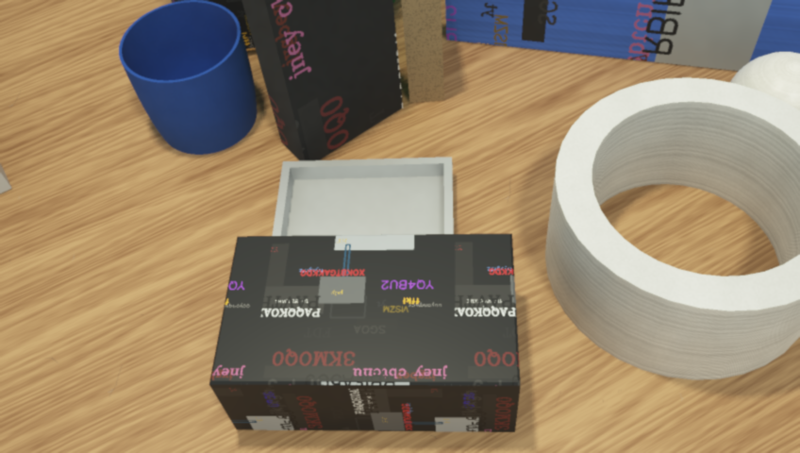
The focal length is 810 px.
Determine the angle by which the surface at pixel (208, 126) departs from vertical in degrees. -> about 4 degrees
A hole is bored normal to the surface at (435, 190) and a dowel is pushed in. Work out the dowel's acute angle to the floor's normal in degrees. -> about 0 degrees
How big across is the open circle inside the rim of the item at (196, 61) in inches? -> about 1.9 in
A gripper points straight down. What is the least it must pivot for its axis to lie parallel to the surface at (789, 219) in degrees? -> about 0 degrees
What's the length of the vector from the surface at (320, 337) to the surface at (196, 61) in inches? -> about 7.0 in
